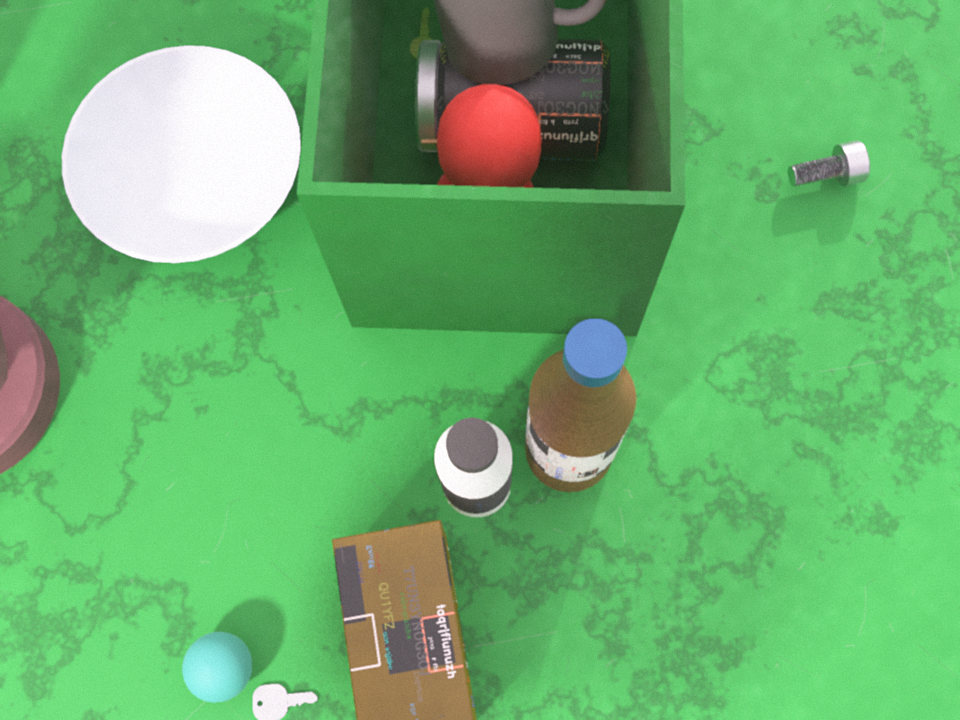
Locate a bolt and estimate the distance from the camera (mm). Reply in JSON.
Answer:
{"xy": [839, 166], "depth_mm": 798}

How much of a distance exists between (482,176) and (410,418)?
0.184m

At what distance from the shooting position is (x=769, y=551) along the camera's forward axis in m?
0.743

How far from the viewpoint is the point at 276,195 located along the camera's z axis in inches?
31.43

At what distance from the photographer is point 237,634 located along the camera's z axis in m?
0.735

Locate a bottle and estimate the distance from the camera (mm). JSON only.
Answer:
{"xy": [474, 467], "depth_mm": 637}

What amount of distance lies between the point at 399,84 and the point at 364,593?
1.271ft

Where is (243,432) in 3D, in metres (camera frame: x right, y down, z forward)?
(-0.162, 0.050, 0.773)

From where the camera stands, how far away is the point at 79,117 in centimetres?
79.8

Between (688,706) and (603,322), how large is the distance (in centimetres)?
30.1

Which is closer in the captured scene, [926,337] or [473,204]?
[473,204]

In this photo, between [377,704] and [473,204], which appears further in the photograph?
[377,704]

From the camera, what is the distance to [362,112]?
0.760 meters

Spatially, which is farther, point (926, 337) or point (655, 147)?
point (926, 337)

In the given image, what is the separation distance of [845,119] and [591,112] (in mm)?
211

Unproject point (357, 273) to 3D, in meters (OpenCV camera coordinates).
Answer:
(-0.075, -0.053, 0.690)

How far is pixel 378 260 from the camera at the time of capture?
668 millimetres

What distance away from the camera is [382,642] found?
659mm

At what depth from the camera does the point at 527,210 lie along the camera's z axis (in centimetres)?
59.1
